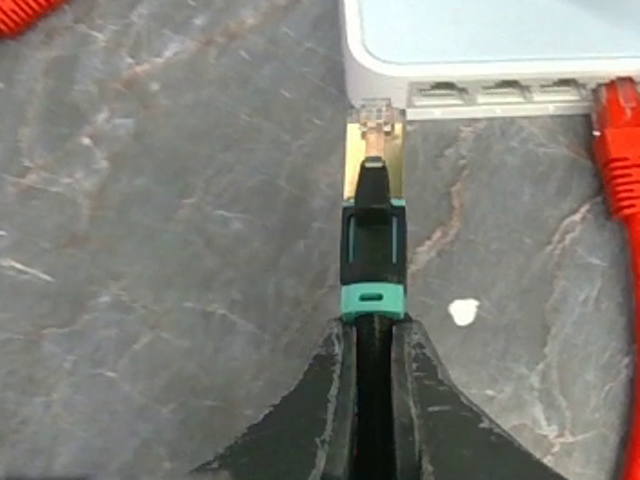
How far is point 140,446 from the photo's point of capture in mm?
175

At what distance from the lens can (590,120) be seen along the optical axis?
0.202m

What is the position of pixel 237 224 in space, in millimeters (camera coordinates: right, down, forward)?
(-19, -4, 193)

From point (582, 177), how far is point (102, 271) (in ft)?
0.394

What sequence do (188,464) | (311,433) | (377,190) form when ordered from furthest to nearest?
1. (188,464)
2. (377,190)
3. (311,433)

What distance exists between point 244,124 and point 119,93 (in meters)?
0.033

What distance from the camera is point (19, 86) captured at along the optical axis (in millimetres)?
206

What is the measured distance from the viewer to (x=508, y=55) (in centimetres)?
18.4

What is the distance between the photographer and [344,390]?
4.20 inches

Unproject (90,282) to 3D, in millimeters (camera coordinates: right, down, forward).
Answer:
(-53, 10, 188)

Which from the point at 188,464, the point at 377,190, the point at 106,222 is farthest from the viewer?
the point at 106,222

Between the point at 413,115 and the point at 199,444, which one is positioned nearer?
the point at 199,444

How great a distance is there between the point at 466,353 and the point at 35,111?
122mm

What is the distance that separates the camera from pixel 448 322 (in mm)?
184

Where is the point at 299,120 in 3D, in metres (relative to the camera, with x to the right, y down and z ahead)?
(-0.005, -0.030, 0.203)

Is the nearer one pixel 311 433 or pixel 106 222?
pixel 311 433

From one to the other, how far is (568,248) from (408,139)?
49mm

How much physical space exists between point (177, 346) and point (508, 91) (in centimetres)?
10.1

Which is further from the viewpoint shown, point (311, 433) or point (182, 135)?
point (182, 135)

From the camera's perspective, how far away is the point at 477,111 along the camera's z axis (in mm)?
200

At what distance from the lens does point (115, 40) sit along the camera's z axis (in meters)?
0.211

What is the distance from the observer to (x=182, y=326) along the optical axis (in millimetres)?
184

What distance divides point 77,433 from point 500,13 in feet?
0.450
